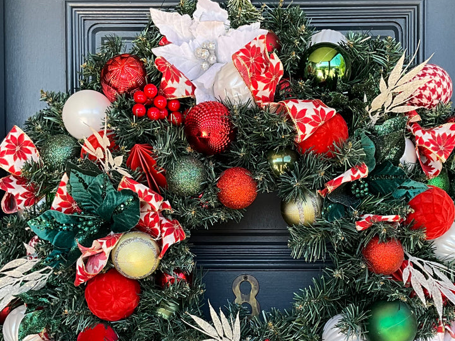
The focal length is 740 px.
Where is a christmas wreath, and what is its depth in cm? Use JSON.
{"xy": [338, 215], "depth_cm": 111.9}
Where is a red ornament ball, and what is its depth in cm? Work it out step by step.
Location: (112, 295)
Edge pixels: (84, 294), (139, 297)
Size in the image = sqrt((139 - 84)^2 + (297 - 294)^2) = 55 px
Actual size ≈ 8.1 cm
Distance = focal length * actual size / size in the image = 740 * 8.1 / 55 = 109.0 cm
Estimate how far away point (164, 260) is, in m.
1.14
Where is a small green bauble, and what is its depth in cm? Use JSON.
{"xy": [391, 324], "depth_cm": 107.7}
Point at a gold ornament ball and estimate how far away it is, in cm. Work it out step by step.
Location: (136, 255)
Edge pixels: (121, 274), (150, 236)
Size in the image = sqrt((150 - 121)^2 + (274 - 236)^2) = 48 px
Actual size ≈ 7.0 cm
Distance = focal length * actual size / size in the image = 740 * 7.0 / 48 = 107.9 cm
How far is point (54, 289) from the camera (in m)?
1.13
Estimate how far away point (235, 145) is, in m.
1.14
